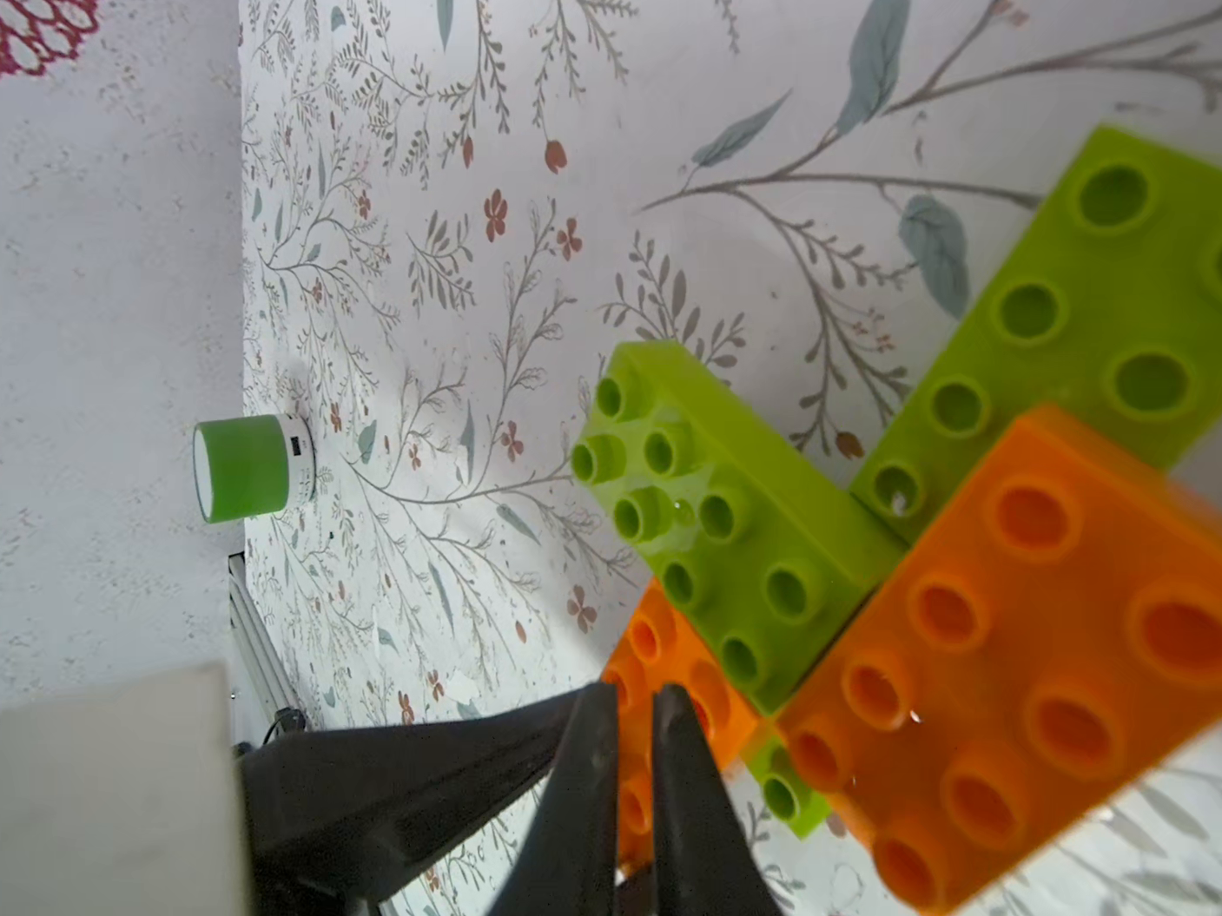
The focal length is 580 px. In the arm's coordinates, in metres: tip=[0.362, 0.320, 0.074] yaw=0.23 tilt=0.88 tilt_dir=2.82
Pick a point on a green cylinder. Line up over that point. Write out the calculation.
Green cylinder: at (244, 470)
Going straight down, the gripper lands at: (724, 669)
Gap right in the picture: about -0.363 m
Gap up in the picture: about -0.012 m (measured parallel to the ground, though from here the point appears above the landing spot)
Picture right, in the arm's axes = (cos(yaw), sin(yaw)) = (cos(0.23), sin(0.23)) = (0.974, 0.228)
Picture up, in the arm's axes = (-sin(yaw), cos(yaw)) = (-0.228, 0.974)
Move = gap right * picture right + gap up * picture up = -0.363 * (0.974, 0.228) + (-0.012) * (-0.228, 0.974) = (-0.351, -0.094) m
New position = tip + move = (0.362, 0.320) + (-0.351, -0.094) = (0.011, 0.226) m
Distance to move = sqrt((-0.351)^2 + (-0.094)^2) = 0.363 m
Lined up before the move (within 0.02 m)? 0.363 >= 0.02, so no
